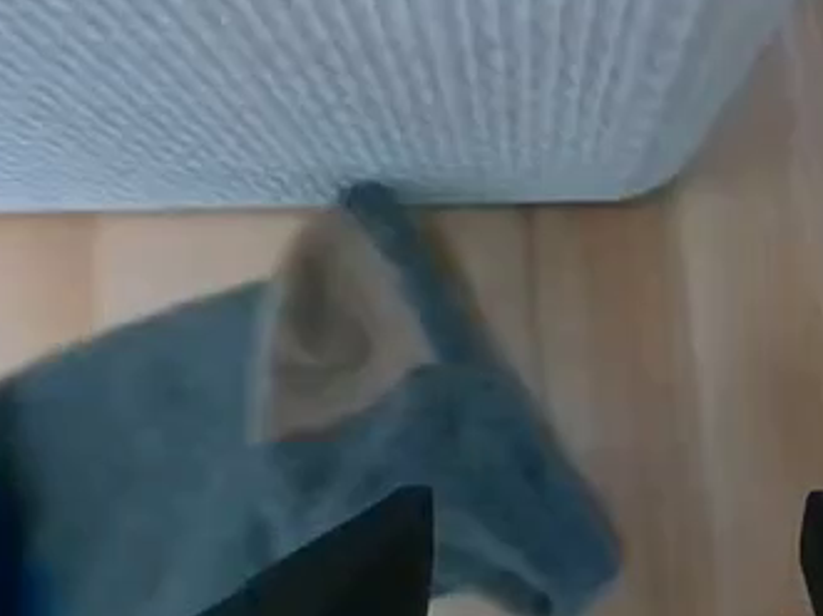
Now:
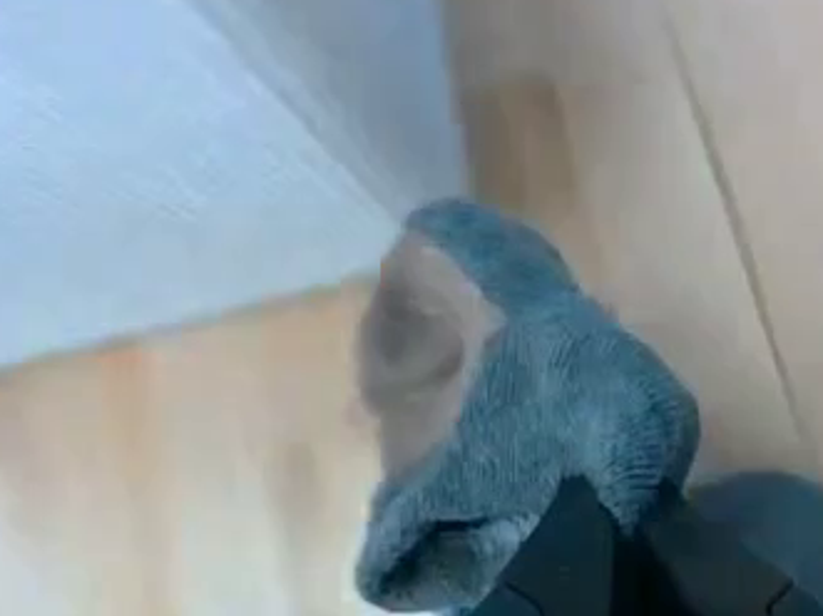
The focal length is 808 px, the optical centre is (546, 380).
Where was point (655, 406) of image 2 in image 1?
moved
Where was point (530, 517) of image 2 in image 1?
moved
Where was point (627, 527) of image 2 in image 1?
on the gripper
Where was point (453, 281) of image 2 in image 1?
moved
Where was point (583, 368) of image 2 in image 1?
moved
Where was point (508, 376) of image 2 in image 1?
moved
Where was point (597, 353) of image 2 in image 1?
moved
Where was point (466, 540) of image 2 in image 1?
moved
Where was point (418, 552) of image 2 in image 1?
moved
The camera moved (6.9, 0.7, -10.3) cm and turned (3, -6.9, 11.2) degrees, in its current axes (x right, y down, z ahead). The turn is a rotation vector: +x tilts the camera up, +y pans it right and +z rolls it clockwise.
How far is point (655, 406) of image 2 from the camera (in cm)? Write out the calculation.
In image 1: it moved, so can't triangulate
Depth ≈ 10.7 cm
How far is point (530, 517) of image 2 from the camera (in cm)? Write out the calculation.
In image 1: it moved, so can't triangulate
Depth ≈ 11.2 cm
